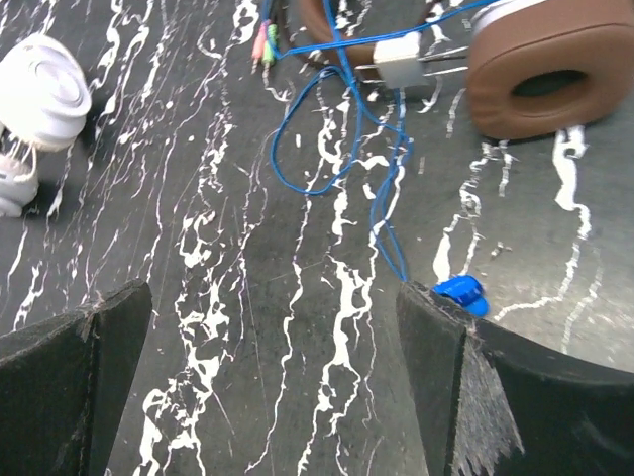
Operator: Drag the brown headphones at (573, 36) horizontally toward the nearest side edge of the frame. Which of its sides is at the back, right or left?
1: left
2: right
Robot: 1
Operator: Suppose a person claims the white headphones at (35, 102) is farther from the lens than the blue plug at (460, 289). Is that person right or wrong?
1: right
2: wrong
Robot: 1
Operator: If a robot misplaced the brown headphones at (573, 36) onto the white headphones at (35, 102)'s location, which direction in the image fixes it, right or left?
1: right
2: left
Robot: 1
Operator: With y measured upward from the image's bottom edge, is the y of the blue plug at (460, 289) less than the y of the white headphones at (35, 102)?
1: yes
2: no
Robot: 1
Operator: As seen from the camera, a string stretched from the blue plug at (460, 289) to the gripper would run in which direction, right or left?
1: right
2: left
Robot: 2
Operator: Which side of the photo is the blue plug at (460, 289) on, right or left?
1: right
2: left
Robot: 1
